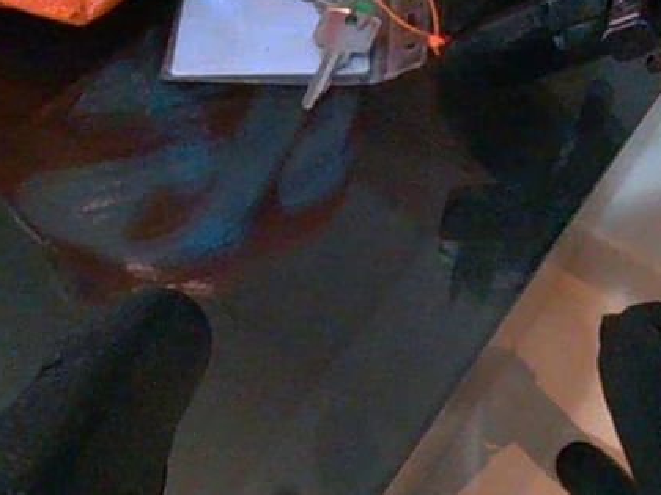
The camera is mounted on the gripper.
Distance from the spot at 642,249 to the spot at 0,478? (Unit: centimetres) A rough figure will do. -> 89cm
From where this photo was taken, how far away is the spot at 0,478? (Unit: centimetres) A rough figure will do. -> 6cm
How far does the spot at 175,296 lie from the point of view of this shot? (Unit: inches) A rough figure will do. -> 4in
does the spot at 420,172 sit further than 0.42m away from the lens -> no
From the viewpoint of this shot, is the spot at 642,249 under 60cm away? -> no
